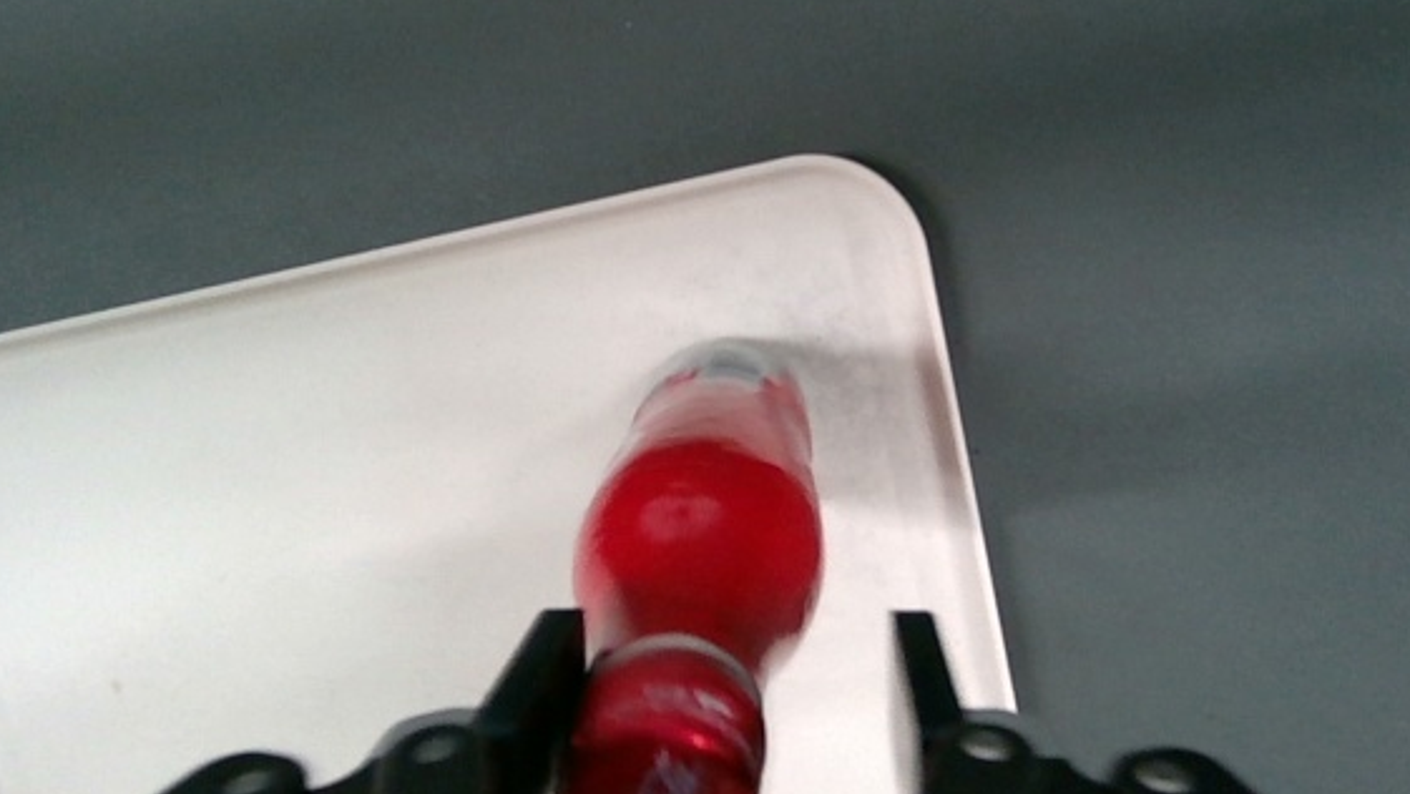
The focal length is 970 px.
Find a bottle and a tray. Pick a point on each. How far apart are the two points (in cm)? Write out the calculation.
Bottle: at (699, 564), depth ≈ 16.4 cm
Tray: at (275, 503), depth ≈ 31.7 cm
Difference in the image plane ≈ 15.5 cm
Depth difference = 31.7 - 16.4 = 15.3 cm
Distance = sqrt(difference in the image plane^2 + depth difference^2) = sqrt(15.5^2 + 15.3^2) = 21.8 cm
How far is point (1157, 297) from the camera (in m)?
0.288
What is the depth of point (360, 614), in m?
0.322
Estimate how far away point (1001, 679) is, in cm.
30.7
